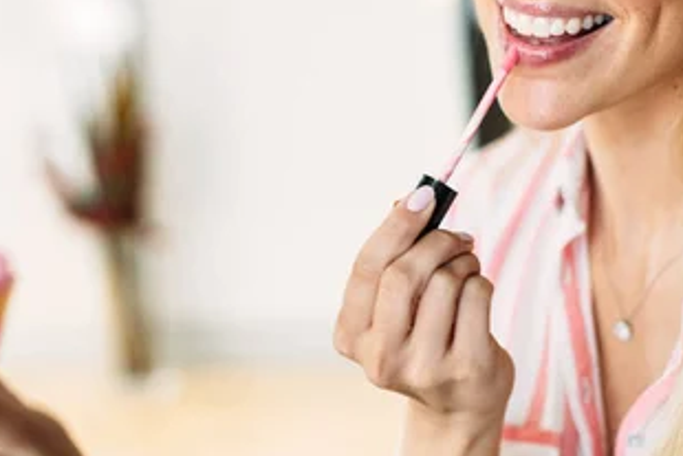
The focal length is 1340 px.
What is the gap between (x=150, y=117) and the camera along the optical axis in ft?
10.3

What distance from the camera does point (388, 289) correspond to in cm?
74

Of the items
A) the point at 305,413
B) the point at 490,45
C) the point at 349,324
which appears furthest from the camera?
the point at 305,413

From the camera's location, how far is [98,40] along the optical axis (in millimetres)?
3117

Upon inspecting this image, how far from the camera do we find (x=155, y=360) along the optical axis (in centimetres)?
330

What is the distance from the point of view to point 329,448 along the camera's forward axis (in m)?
2.79

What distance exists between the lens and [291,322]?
3242 millimetres

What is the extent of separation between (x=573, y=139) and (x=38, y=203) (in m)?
2.37

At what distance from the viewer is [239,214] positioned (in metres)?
3.20

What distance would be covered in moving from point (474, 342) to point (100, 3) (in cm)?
250

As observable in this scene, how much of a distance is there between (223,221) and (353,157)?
14.1 inches

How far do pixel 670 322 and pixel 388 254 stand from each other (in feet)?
1.17

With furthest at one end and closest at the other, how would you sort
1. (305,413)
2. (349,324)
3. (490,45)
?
(305,413) > (490,45) > (349,324)

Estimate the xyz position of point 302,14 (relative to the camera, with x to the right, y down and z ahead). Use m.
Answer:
(-0.09, -0.49, 3.08)

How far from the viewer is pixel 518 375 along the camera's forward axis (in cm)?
104

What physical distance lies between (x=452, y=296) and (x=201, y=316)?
8.41 ft

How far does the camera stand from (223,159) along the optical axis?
3169mm

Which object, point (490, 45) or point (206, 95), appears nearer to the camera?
point (490, 45)

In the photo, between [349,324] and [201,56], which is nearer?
[349,324]

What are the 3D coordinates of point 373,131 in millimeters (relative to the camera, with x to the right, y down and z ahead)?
(73, -223, 3080)

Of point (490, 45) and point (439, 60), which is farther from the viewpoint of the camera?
point (439, 60)

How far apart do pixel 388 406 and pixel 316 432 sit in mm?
203

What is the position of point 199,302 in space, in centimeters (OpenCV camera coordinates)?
(-34, 18, 326)
